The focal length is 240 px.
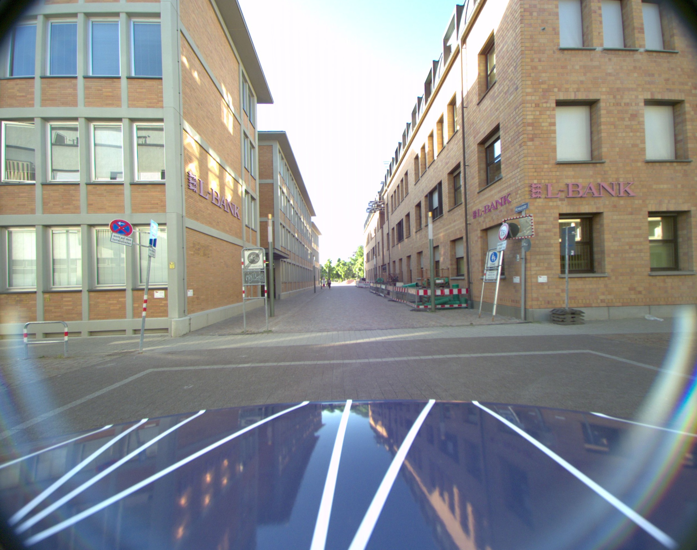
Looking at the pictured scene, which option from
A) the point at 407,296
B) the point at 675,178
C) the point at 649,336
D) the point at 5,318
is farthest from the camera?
the point at 407,296

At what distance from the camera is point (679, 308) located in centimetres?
813

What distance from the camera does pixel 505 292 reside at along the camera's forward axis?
9063 millimetres

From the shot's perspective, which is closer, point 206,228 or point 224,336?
point 224,336

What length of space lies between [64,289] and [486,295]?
14.7m

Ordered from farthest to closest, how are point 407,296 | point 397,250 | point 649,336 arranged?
point 397,250 > point 407,296 > point 649,336

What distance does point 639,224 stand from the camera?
8060 mm

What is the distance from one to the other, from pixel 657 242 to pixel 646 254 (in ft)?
4.66

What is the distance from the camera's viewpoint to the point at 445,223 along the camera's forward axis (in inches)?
557

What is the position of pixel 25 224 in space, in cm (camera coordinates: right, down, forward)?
(-949, -157, 716)

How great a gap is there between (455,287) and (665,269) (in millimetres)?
6941

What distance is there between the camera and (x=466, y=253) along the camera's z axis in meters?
11.8

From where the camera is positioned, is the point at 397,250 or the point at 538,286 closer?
the point at 538,286

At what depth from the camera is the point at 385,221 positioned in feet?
121

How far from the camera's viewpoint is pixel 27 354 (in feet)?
20.8

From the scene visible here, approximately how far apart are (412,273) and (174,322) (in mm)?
17286

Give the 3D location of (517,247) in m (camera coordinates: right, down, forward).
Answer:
(5.74, -1.02, 8.37)

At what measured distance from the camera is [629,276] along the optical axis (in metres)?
8.04

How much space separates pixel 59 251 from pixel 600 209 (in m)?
17.0

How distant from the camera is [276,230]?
67.1ft

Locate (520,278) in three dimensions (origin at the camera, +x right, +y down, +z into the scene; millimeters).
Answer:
(5801, 23, 8305)

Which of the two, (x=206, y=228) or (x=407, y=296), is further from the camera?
(x=407, y=296)

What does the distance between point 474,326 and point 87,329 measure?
39.5ft
